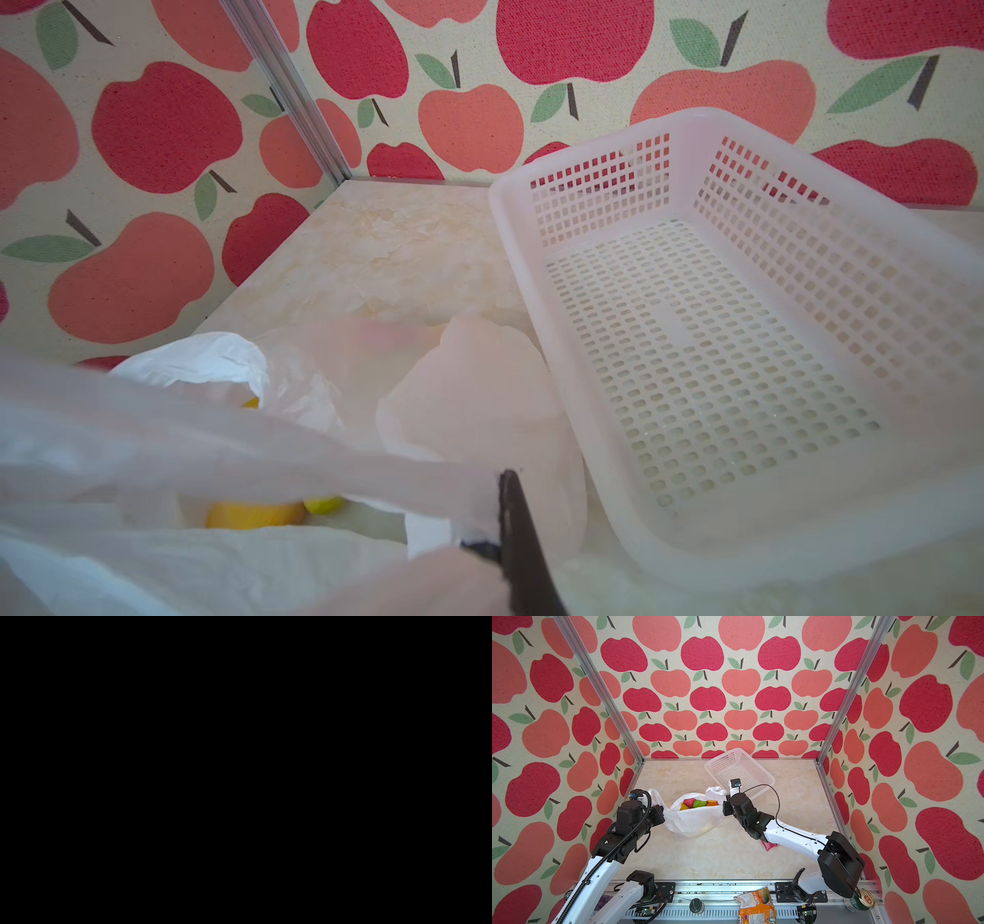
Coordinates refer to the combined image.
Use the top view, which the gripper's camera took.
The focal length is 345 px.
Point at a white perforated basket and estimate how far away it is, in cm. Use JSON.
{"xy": [719, 347], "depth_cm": 31.1}
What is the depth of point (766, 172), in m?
0.318
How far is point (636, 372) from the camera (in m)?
0.313
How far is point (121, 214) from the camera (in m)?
0.462
